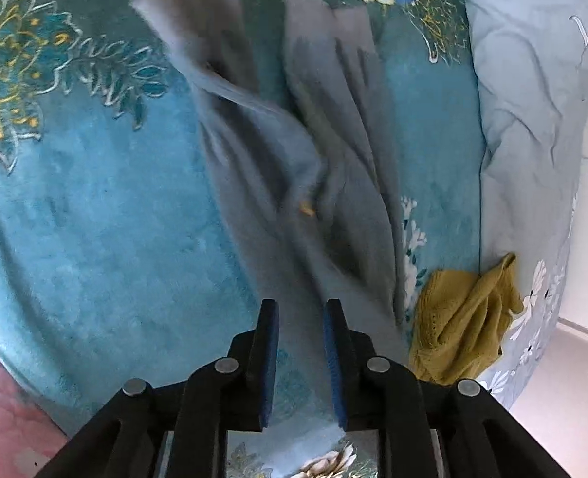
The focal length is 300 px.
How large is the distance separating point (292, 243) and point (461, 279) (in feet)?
1.12

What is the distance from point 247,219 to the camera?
0.26 m

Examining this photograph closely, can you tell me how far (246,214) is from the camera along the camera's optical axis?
0.26 meters

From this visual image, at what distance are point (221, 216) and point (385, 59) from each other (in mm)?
260

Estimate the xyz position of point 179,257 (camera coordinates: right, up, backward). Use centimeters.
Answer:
(-9.8, -1.6, -24.6)

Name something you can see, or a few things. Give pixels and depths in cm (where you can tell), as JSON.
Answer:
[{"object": "teal flowered bedspread", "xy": [81, 214], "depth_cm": 19.8}, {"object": "light blue daisy-print quilt", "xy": [538, 68]}, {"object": "grey garment", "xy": [300, 151], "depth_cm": 25.5}]

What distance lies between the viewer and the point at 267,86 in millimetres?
246

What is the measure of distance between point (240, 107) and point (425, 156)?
0.25 m

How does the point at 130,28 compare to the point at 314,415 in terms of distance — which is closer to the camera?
the point at 130,28

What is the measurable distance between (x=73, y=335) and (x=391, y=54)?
1.483ft

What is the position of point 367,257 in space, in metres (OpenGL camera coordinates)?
(0.078, -0.020, -0.314)

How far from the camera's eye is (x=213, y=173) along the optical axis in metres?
0.24

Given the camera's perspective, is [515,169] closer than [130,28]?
No

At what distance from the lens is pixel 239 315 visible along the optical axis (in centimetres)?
28.5

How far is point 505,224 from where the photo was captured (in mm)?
449

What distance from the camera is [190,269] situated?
0.828 ft

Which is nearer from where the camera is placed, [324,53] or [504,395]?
[324,53]

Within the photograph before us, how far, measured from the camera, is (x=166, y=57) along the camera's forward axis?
0.20 meters
